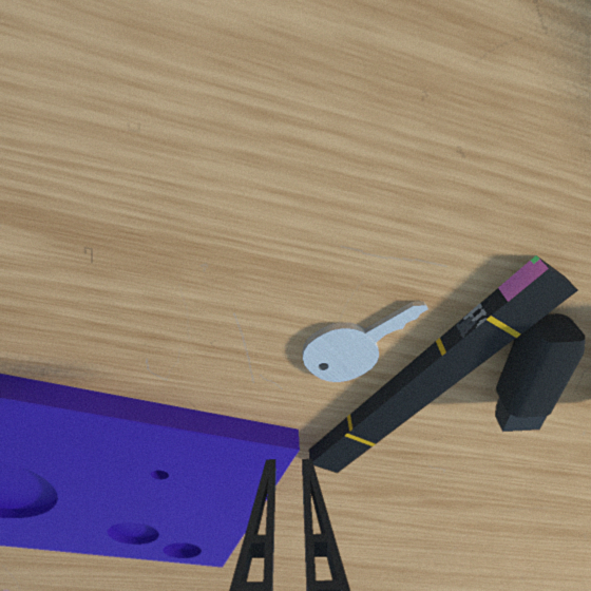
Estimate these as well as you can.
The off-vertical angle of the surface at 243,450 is 90°.
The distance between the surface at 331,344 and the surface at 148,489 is 11 cm.
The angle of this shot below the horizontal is 52°.
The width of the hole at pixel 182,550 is 2 cm.
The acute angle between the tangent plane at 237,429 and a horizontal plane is 90°.
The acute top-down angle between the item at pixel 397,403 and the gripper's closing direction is 57°.
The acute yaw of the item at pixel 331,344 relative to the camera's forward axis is 54°.
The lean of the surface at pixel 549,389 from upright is 90°.
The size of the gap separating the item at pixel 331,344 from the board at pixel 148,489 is 4 cm.
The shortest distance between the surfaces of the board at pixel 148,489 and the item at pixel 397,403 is 1 cm.
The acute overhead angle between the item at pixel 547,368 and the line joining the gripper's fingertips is 87°.
